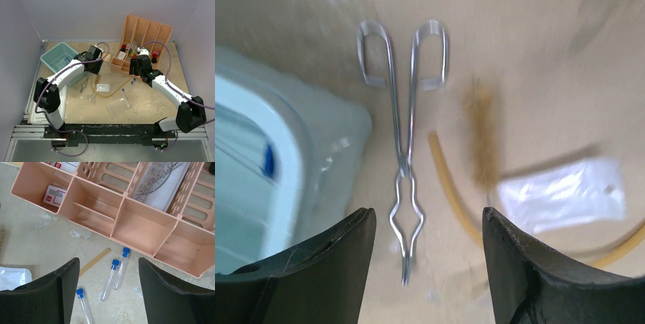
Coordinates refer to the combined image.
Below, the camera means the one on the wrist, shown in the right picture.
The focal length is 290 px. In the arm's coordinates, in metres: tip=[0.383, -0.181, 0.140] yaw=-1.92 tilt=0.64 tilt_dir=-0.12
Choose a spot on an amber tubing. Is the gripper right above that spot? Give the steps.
Amber tubing: pixel (449, 192)
Where the gripper would land: (455, 165)
Offset right in the picture ≈ -0.005 m
Offset up in the picture ≈ -0.026 m
Picture right, in the arm's axes = (cos(yaw), sin(yaw)) = (cos(-1.92), sin(-1.92)) = (-0.342, -0.940)
Picture up, in the arm's axes = (-sin(yaw), cos(yaw)) = (0.940, -0.342)
Move = offset right × picture right + offset up × picture up = -0.005 × (-0.342, -0.940) + (-0.026) × (0.940, -0.342) = (-0.023, 0.014) m
Goal = tip + move = (0.383, -0.181) + (-0.023, 0.014) = (0.360, -0.167) m
Length of the move = √((-0.023)² + 0.014²) = 0.027 m
Lined up (within 0.02 m)? 0.027 ≥ 0.02, so no
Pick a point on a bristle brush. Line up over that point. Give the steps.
Bristle brush: pixel (481, 142)
Where the gripper would land: (455, 165)
Offset right in the picture ≈ 0.024 m
Offset up in the picture ≈ 0.022 m
Picture right, in the arm's axes = (cos(yaw), sin(yaw)) = (cos(-1.92), sin(-1.92)) = (-0.342, -0.940)
Picture up, in the arm's axes = (-sin(yaw), cos(yaw)) = (0.940, -0.342)
Move = offset right × picture right + offset up × picture up = 0.024 × (-0.342, -0.940) + 0.022 × (0.940, -0.342) = (0.012, -0.030) m
Goal = tip + move = (0.383, -0.181) + (0.012, -0.030) = (0.395, -0.211) m
Length of the move = √(0.012² + (-0.030)²) = 0.032 m
Lined up already (within 0.02 m)? 0.032 ≥ 0.02, so no
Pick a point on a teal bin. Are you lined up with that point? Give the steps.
Teal bin: pixel (291, 158)
Where the gripper would land: (455, 165)
Offset right in the picture ≈ -0.050 m
Offset up in the picture ≈ 0.033 m
Picture right, in the arm's axes = (cos(yaw), sin(yaw)) = (cos(-1.92), sin(-1.92)) = (-0.342, -0.940)
Picture up, in the arm's axes = (-sin(yaw), cos(yaw)) = (0.940, -0.342)
Move = offset right × picture right + offset up × picture up = -0.050 × (-0.342, -0.940) + 0.033 × (0.940, -0.342) = (0.048, 0.036) m
Goal = tip + move = (0.383, -0.181) + (0.048, 0.036) = (0.431, -0.145) m
Length of the move = √(0.048² + 0.036²) = 0.060 m
Lined up (within 0.02 m)? 0.060 ≥ 0.02, so no
